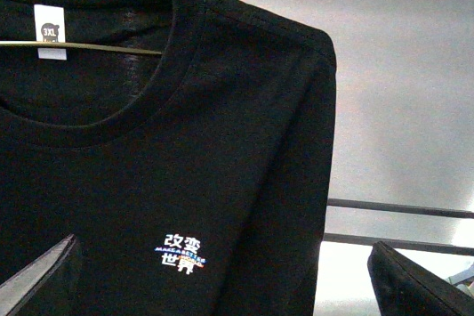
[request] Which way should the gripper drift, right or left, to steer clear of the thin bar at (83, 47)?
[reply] right
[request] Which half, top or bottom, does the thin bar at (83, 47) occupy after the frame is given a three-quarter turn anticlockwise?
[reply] top
